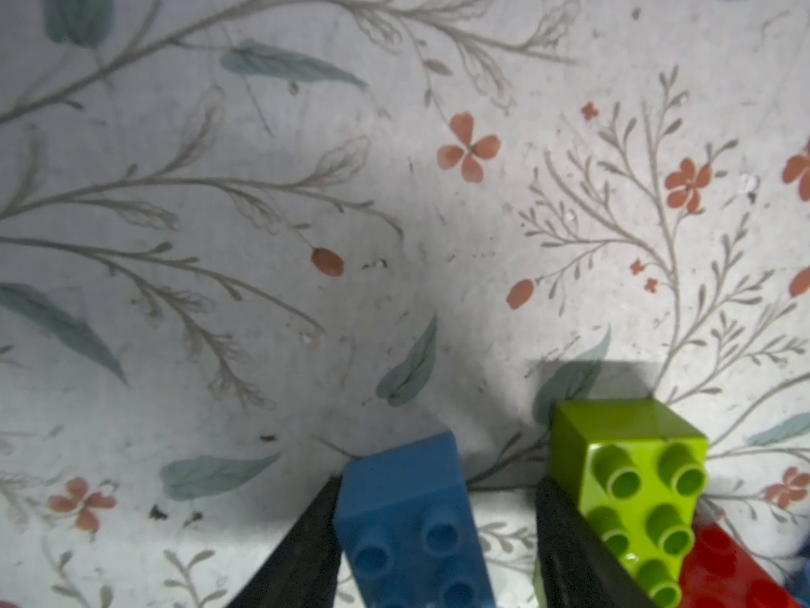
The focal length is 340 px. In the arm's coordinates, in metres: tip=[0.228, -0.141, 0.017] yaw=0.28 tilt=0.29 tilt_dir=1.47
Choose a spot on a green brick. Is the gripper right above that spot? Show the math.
Green brick: at (632, 473)
Going straight down, the gripper lands at: (438, 495)
Offset right in the image ~ 0.045 m
Offset up in the image ~ 0.014 m
Image right, in the arm's axes = (cos(yaw), sin(yaw)) = (cos(0.28), sin(0.28)) = (0.961, 0.276)
Image up, in the arm's axes = (-sin(yaw), cos(yaw)) = (-0.276, 0.961)
Move = offset right * image right + offset up * image up = 0.045 * (0.961, 0.276) + 0.014 * (-0.276, 0.961) = (0.039, 0.026) m
Target = tip + move = (0.228, -0.141) + (0.039, 0.026) = (0.267, -0.115) m
Length of the move = sqrt(0.039**2 + 0.026**2) = 0.047 m
Lined up (within 0.02 m)? 0.047 >= 0.02, so no
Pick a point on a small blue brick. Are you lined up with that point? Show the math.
Small blue brick: at (404, 521)
Going straight down, the gripper lands at: (438, 495)
Offset right in the image ~ -0.010 m
Offset up in the image ~ 0.007 m, after correcting for the viewing angle (in raw pixels, the point is below the landing spot)
Image right, in the arm's axes = (cos(yaw), sin(yaw)) = (cos(0.28), sin(0.28)) = (0.961, 0.276)
Image up, in the arm's axes = (-sin(yaw), cos(yaw)) = (-0.276, 0.961)
Move = offset right * image right + offset up * image up = -0.010 * (0.961, 0.276) + 0.007 * (-0.276, 0.961) = (-0.012, 0.004) m
Target = tip + move = (0.228, -0.141) + (-0.012, 0.004) = (0.216, -0.137) m
Length of the move = sqrt((-0.012)**2 + 0.004**2) = 0.013 m
Lined up (within 0.02 m)? 0.013 < 0.02, so yes
